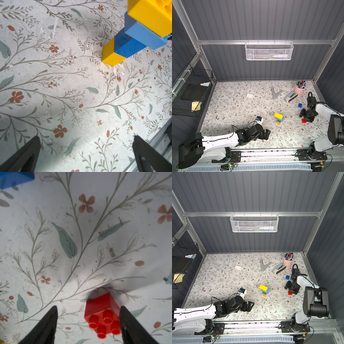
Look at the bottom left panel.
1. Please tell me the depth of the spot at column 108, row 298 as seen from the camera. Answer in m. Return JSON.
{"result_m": 0.102}
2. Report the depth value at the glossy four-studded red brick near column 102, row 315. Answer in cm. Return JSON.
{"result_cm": 9.5}
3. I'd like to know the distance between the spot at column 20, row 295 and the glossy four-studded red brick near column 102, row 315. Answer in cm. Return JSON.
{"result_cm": 10.9}
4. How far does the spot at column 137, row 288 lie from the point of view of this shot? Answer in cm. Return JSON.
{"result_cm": 10.1}
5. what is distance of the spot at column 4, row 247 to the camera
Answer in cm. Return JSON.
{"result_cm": 10.5}
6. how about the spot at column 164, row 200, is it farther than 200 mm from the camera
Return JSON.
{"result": false}
